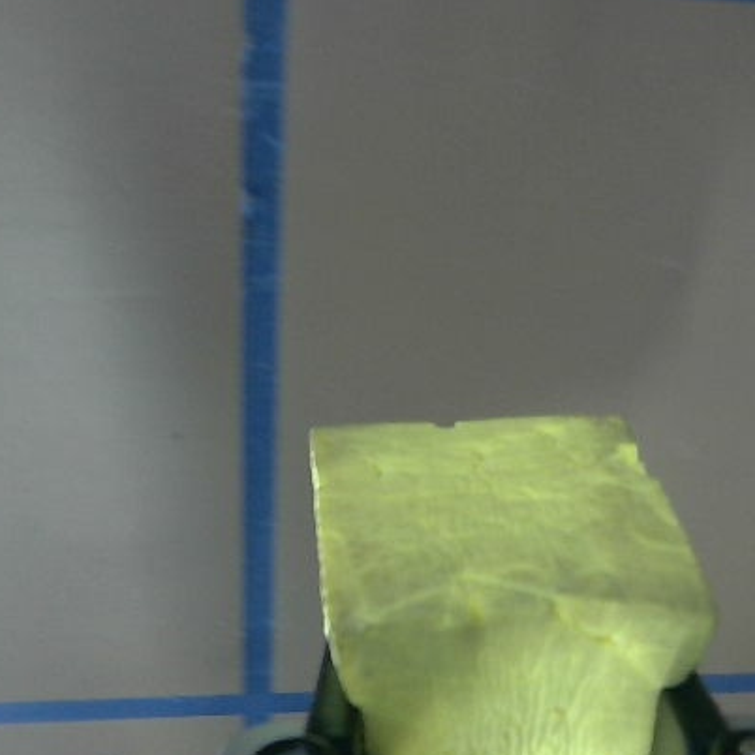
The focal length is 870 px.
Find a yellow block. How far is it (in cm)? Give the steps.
Position in the image: (519, 600)
Endpoints: (327, 626), (712, 608)
Apparent size = √((712 - 327)² + (626 - 608)²) = 385 px
Real size ≈ 5.6 cm
Depth = focal length × real size / apparent size = 870 × 5.6 / 385 = 12.7 cm
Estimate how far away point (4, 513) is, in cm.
25.3
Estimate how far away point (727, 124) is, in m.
0.22
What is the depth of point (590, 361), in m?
0.25
